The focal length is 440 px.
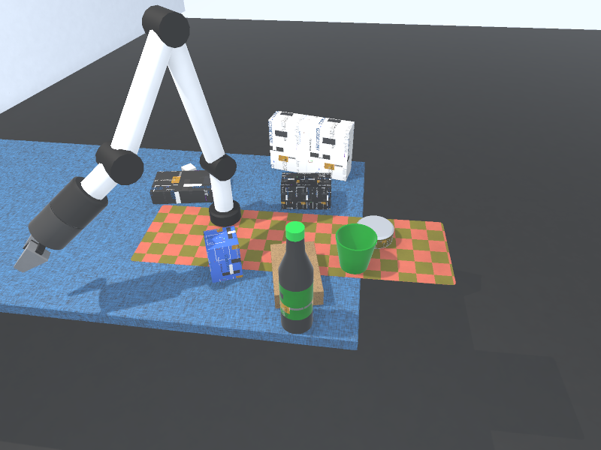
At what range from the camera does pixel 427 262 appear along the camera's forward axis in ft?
3.141

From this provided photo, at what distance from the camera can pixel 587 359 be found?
1584 millimetres

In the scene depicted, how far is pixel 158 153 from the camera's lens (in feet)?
4.354

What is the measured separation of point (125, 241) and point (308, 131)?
524mm

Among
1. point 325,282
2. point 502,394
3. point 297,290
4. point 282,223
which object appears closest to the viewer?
point 297,290

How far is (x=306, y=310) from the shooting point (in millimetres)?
780

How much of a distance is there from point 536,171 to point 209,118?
227.2 centimetres

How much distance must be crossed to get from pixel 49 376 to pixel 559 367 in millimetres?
1791

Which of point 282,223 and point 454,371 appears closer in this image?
point 282,223

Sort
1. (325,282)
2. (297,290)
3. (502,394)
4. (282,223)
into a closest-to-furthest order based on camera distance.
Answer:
(297,290) → (325,282) → (282,223) → (502,394)

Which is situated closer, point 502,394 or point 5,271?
point 5,271

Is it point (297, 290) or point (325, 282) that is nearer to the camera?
point (297, 290)

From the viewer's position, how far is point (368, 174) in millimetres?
2536

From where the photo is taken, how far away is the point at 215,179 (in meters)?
0.985

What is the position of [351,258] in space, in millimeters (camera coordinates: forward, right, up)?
(892, 102, -67)

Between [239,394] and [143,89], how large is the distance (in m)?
1.098

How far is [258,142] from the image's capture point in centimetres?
284.0

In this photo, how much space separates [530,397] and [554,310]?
442 millimetres

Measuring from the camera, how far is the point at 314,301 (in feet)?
2.816

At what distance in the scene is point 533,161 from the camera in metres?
2.632

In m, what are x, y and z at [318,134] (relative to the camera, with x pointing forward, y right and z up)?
(1.142, 0.048, 0.234)

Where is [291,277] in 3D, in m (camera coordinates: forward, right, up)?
(0.724, -0.014, -0.087)

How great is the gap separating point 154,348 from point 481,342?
1.215 m
